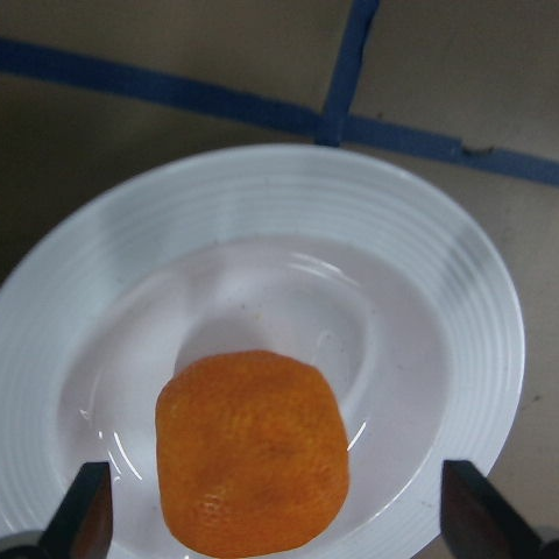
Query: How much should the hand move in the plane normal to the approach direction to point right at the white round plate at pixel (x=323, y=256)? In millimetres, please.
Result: 21 right and 62 up
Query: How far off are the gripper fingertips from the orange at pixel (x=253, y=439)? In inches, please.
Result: 0.7
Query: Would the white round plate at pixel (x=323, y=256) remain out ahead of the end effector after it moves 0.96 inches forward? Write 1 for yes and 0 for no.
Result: 1
